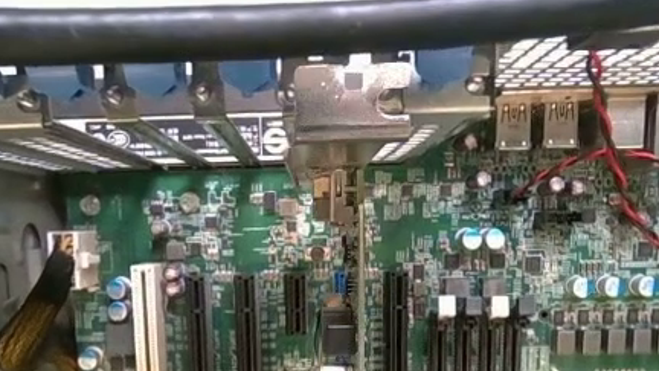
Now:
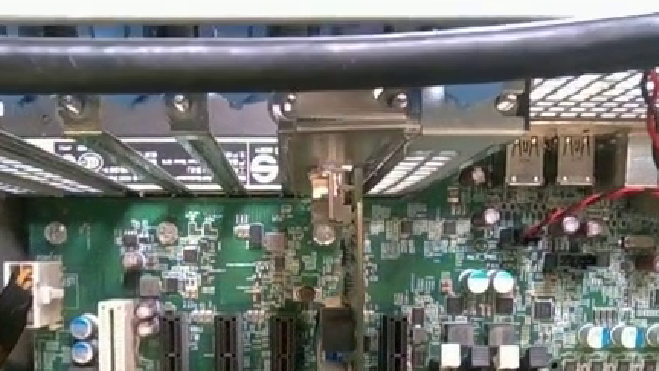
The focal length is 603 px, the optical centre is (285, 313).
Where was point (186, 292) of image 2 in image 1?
[208, 255]
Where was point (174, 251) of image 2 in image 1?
[196, 218]
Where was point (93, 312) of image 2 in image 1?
[126, 275]
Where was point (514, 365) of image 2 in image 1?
[505, 314]
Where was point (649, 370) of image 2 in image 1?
[632, 317]
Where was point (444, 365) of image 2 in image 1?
[442, 315]
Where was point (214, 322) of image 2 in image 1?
[234, 282]
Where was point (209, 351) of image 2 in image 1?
[230, 308]
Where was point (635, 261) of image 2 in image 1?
[619, 217]
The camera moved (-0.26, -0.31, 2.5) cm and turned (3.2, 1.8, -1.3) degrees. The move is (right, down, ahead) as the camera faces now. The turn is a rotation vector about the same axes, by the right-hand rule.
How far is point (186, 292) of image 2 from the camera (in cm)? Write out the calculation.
In image 1: (208, 255)
Lens distortion: small
Corrected for the turn = (208, 255) rotated by (-3.2, -1.8, 1.3) degrees = (190, 287)
Shift in y = 287 - 292 = -5 px, too small to triangulate
Depth ≈ 22.5 cm
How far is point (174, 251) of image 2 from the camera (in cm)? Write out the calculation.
In image 1: (196, 218)
Lens distortion: small
Corrected for the turn = (196, 218) rotated by (-3.2, -1.8, 1.3) degrees = (179, 250)
Shift in x = 179 - 174 = 5 px, too small to triangulate
Depth ≈ 22.4 cm
